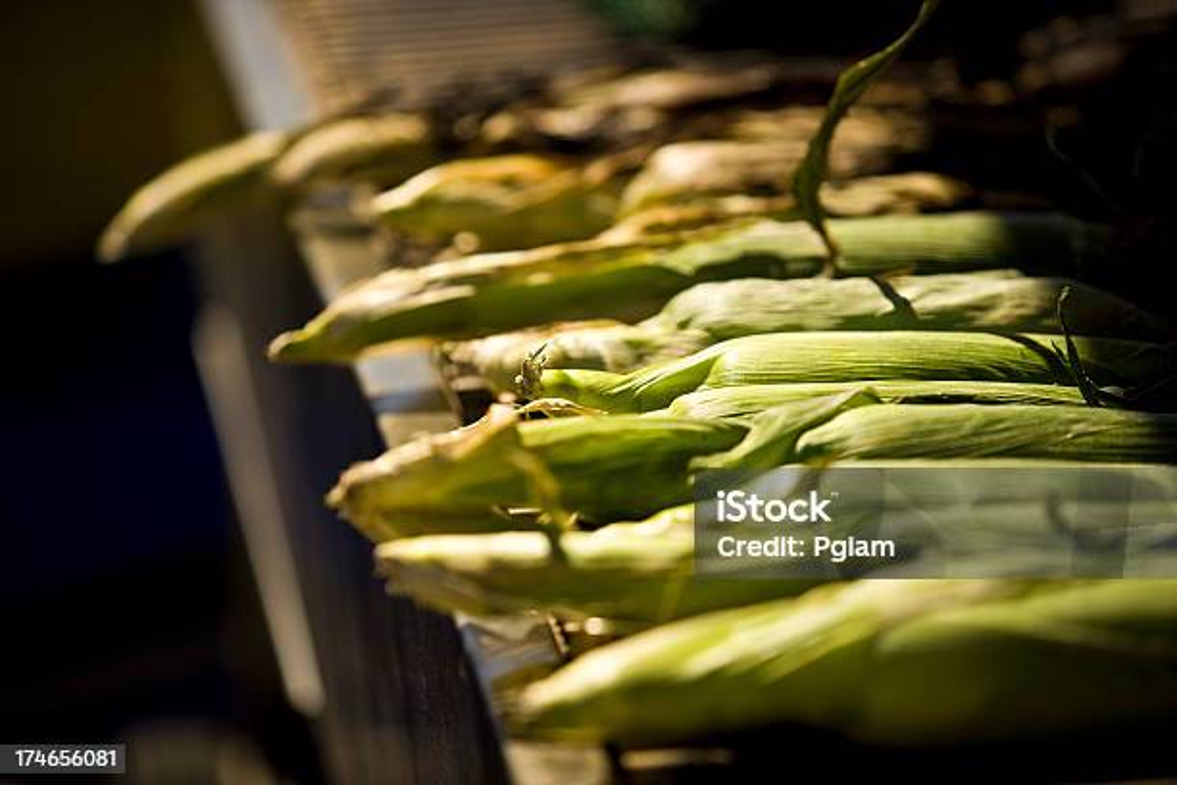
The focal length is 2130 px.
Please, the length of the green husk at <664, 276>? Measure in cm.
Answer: about 26.8 cm
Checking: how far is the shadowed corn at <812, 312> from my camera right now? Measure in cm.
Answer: about 63.7 cm
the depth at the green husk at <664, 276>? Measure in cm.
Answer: about 68.0 cm
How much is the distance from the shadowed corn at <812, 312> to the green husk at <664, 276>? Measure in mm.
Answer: about 62 mm
